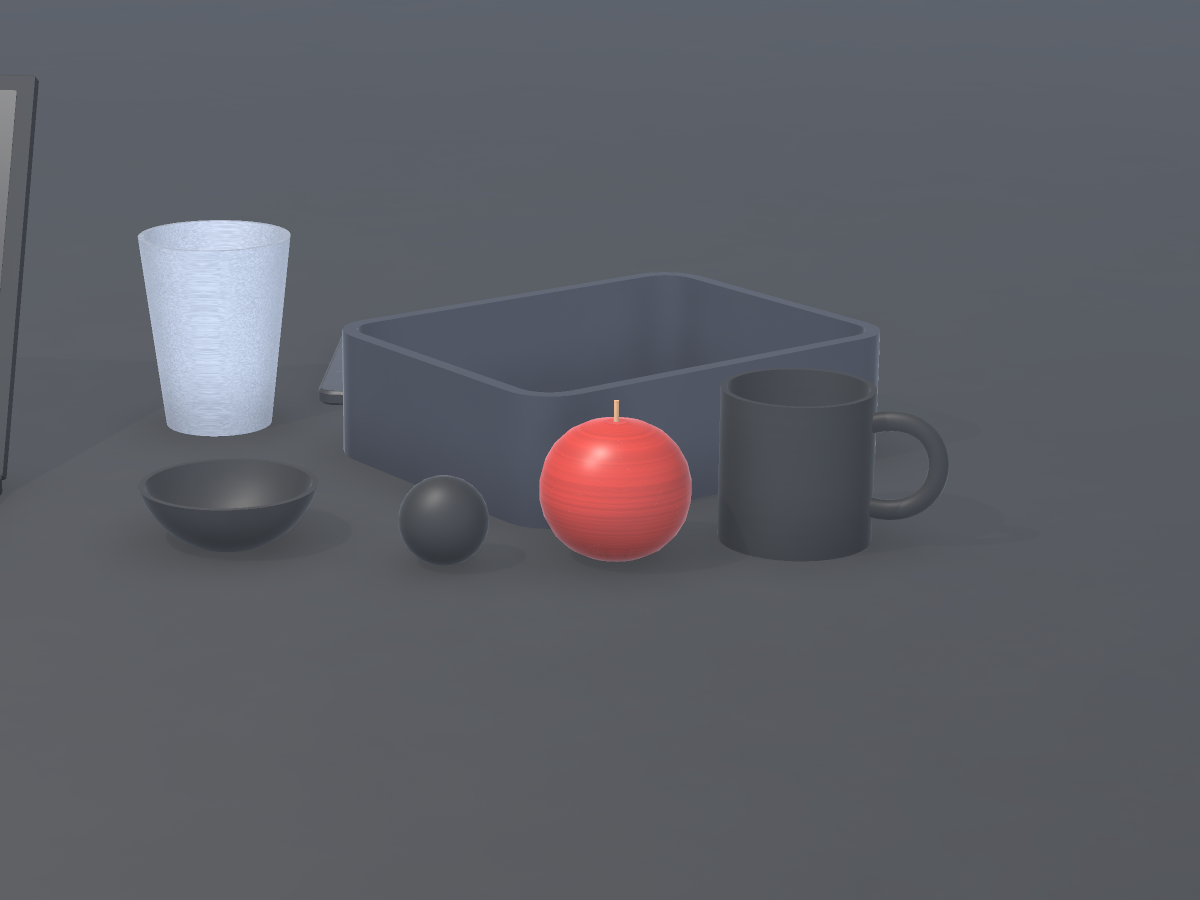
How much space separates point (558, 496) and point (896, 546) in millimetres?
173

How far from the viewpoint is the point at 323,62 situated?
2.870 metres

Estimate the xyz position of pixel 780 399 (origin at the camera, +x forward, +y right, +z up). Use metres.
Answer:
(1.434, 0.089, 0.025)

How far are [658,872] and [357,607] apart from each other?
31.2 centimetres

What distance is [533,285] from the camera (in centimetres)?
193.7

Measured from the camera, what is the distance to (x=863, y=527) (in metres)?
1.395

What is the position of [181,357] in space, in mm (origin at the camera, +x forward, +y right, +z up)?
(1565, -226, 50)

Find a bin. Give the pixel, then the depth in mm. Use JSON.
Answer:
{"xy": [568, 350], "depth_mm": 1639}

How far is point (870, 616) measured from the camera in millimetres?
1307

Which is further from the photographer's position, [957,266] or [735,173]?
[735,173]

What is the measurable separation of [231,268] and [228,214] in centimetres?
61.9

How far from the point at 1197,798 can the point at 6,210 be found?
2.318 feet

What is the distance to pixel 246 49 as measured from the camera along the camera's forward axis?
116.09 inches

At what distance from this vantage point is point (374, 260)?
78.98 inches

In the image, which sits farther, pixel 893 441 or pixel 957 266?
pixel 957 266

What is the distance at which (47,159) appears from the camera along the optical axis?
2356mm

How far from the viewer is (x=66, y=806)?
1092 millimetres

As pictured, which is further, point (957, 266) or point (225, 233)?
point (957, 266)
